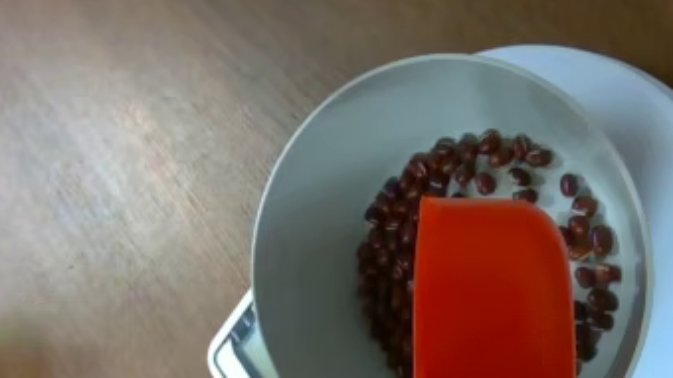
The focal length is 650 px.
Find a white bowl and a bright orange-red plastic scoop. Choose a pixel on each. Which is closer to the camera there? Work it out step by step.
White bowl: at (426, 97), depth ~ 19.6 cm
Bright orange-red plastic scoop: at (493, 303), depth ~ 11.7 cm
Depths: 11.7 < 19.6
Closer: bright orange-red plastic scoop
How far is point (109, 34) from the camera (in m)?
0.35
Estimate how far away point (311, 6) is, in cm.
29.4
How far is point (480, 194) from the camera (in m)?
0.21
